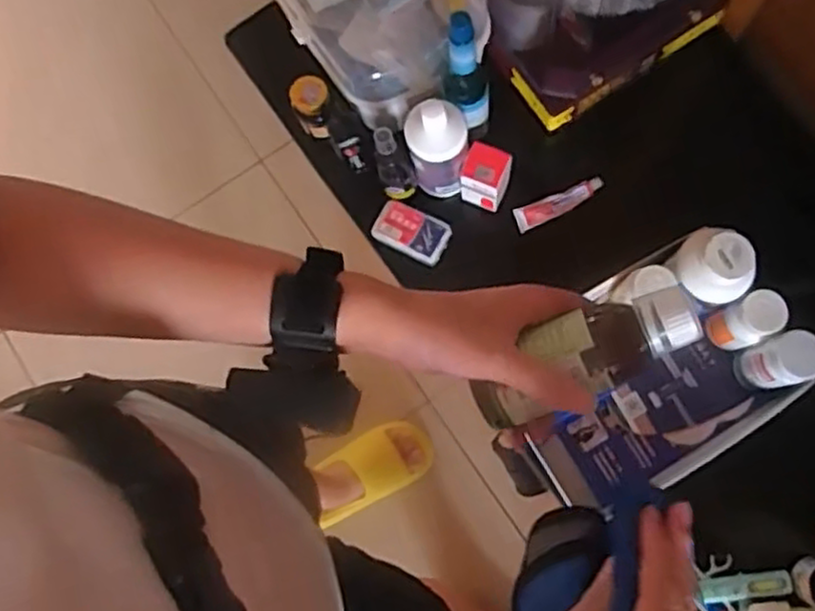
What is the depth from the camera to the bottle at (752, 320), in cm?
74.8
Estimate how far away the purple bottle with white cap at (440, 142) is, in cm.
76.0
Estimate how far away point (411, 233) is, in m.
0.799
